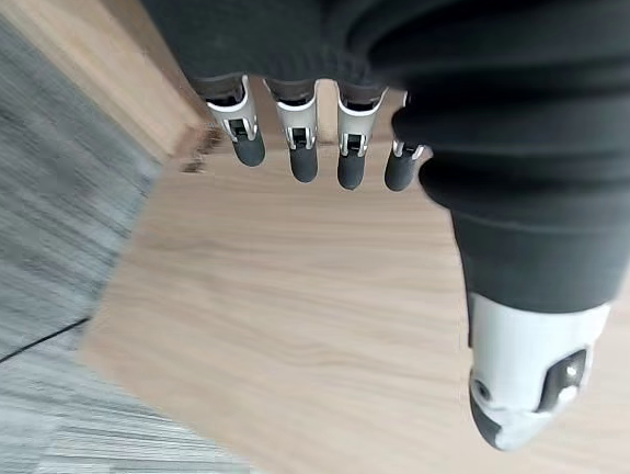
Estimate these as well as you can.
Along the camera's viewing axis, the spot at pixel (x=119, y=184) is 70.8 centimeters out.
Along the camera's viewing axis, the spot at pixel (x=368, y=240) is 39.6 centimeters out.
Along the camera's viewing axis, the spot at pixel (x=256, y=70) is 8.3 centimeters out.
